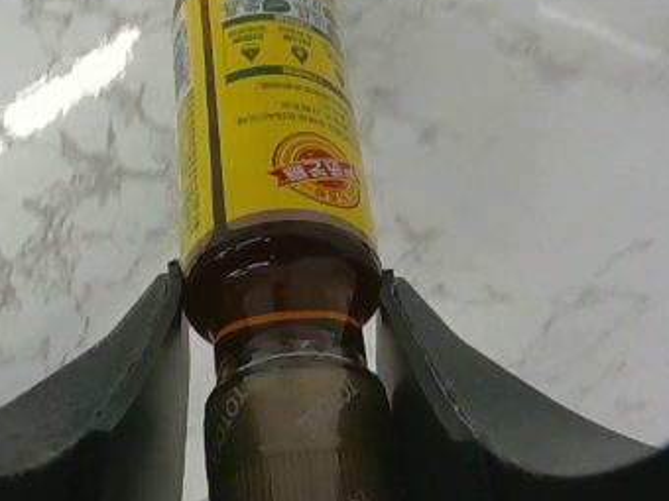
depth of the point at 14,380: 353 millimetres
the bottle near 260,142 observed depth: 143 millimetres
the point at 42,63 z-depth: 287 millimetres
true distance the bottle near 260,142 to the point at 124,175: 187 millimetres
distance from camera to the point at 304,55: 162 millimetres
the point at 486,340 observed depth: 383 millimetres
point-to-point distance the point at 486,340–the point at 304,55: 250 millimetres
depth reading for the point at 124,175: 314 millimetres
